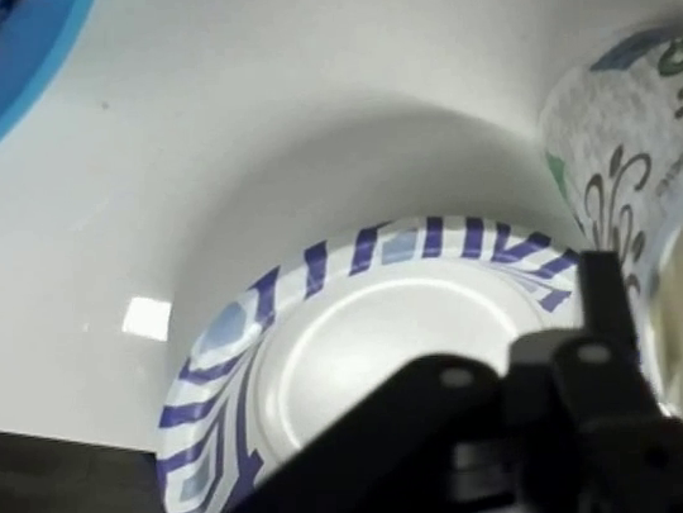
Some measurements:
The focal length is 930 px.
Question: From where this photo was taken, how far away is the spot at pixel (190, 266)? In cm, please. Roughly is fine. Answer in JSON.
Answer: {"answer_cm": 30}

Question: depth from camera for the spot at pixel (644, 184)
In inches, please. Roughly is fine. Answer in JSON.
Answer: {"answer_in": 8}

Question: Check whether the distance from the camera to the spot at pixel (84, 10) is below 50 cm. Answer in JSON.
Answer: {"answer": true}

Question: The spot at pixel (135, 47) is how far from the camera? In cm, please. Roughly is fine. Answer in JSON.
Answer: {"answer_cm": 27}

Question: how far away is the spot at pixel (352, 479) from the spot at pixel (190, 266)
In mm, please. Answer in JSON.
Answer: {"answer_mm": 201}

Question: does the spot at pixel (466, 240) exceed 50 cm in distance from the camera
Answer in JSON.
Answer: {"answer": false}

